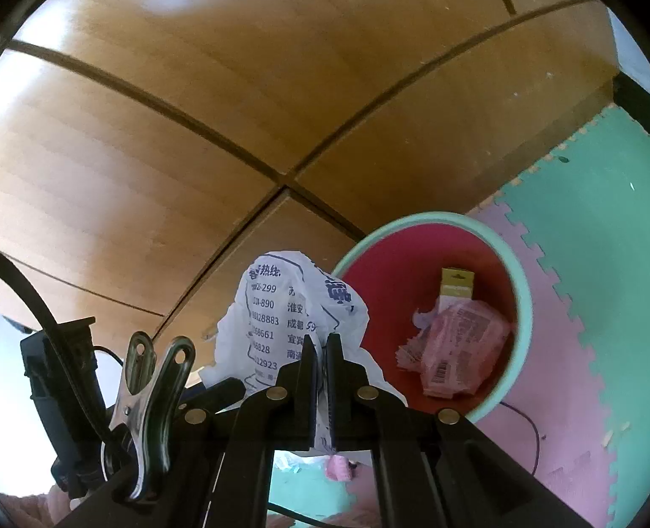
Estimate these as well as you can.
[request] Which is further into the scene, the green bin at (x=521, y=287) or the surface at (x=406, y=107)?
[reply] Seen from the camera, of the green bin at (x=521, y=287) and the surface at (x=406, y=107) the further one is the surface at (x=406, y=107).
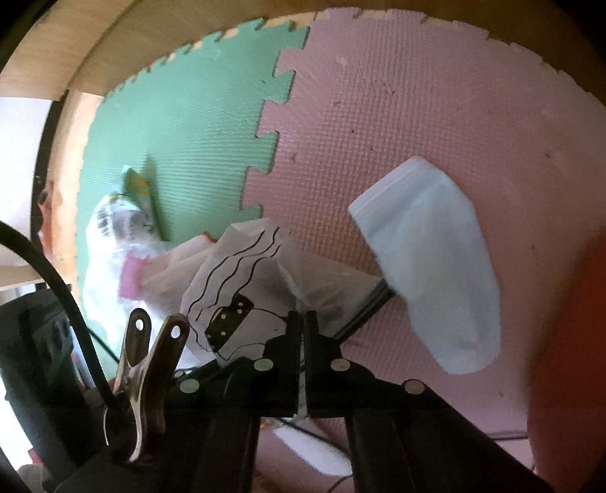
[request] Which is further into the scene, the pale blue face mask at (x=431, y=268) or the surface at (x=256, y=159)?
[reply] Seen from the camera, of the pale blue face mask at (x=431, y=268) and the surface at (x=256, y=159) the further one is the surface at (x=256, y=159).
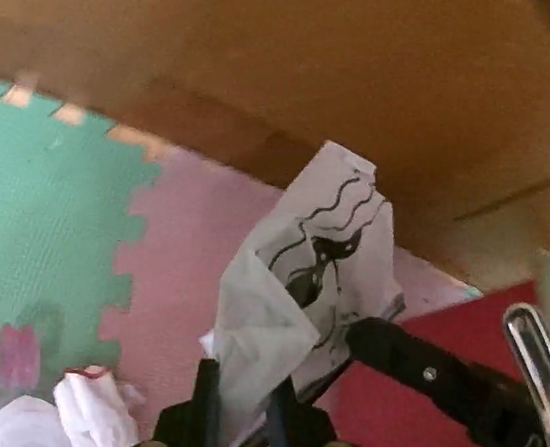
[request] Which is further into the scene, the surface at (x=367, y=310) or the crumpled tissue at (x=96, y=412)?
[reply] Seen from the camera, of the surface at (x=367, y=310) and the crumpled tissue at (x=96, y=412) the further one is the crumpled tissue at (x=96, y=412).
